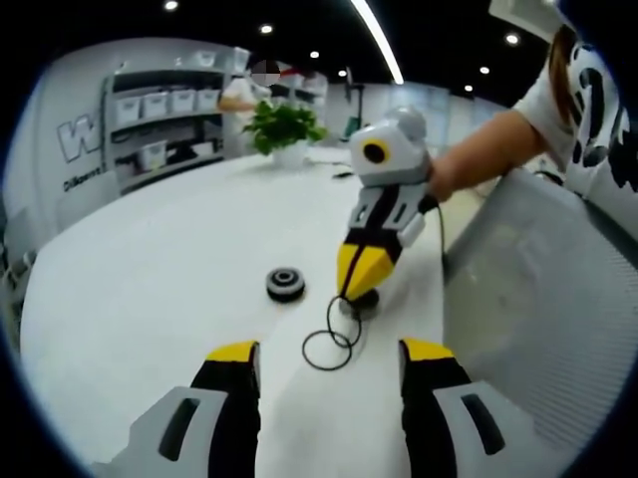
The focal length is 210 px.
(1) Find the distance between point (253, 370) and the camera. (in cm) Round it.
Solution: approx. 8 cm
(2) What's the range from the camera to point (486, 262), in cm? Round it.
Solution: approx. 23 cm
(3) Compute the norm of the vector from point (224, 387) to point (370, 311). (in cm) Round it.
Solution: approx. 16 cm
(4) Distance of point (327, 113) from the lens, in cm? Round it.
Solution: approx. 471 cm
